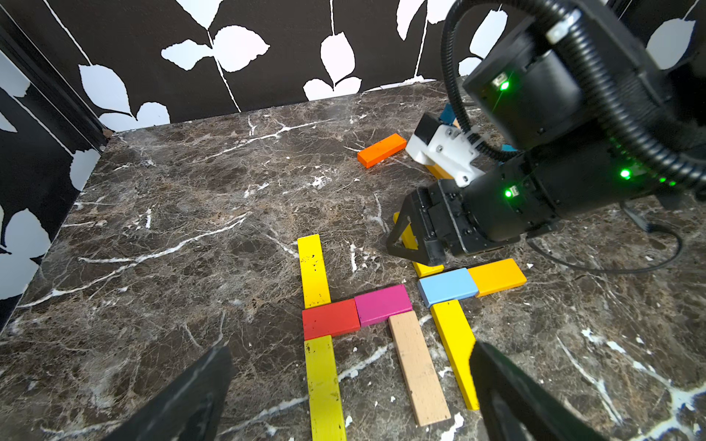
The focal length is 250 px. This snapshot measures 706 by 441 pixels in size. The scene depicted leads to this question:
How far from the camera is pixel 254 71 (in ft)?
1.74

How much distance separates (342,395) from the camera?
24.0 cm

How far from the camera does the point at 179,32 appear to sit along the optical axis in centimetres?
45.5

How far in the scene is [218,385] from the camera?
88 millimetres

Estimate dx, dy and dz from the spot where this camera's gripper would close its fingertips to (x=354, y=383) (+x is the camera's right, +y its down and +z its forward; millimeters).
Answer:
(7, 107, 150)

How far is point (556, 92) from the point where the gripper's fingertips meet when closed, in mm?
165

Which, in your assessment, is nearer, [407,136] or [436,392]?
[436,392]

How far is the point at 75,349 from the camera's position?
27.1 centimetres

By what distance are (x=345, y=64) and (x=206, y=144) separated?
33.9 centimetres

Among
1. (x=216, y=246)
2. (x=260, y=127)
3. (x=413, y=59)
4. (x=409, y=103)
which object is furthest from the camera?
(x=413, y=59)

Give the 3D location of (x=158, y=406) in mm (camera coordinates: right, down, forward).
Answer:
(-50, 48, 65)

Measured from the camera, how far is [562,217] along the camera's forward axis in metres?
0.17

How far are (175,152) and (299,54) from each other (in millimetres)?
312

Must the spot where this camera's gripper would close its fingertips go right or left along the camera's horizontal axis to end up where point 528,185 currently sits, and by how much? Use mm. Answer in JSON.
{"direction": "right", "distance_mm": 132}

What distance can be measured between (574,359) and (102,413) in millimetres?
467

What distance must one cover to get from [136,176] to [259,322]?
355 millimetres

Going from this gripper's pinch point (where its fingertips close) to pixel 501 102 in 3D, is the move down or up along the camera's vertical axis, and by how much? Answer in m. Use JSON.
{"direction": "up", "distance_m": 0.114}

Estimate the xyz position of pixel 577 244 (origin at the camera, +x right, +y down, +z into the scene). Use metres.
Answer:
(0.305, 0.038, 0.326)

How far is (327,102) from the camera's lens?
21.86 inches

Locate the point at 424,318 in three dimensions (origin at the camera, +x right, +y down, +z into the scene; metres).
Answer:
(0.087, 0.111, 0.279)

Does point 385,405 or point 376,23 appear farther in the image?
point 376,23

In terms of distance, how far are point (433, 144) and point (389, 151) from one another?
0.591 ft

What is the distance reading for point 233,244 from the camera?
0.34 metres

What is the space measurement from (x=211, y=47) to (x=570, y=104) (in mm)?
574

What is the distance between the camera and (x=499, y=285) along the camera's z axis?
283mm

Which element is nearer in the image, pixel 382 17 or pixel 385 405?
pixel 385 405

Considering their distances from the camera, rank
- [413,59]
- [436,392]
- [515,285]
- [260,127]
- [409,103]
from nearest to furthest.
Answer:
[436,392], [515,285], [260,127], [409,103], [413,59]
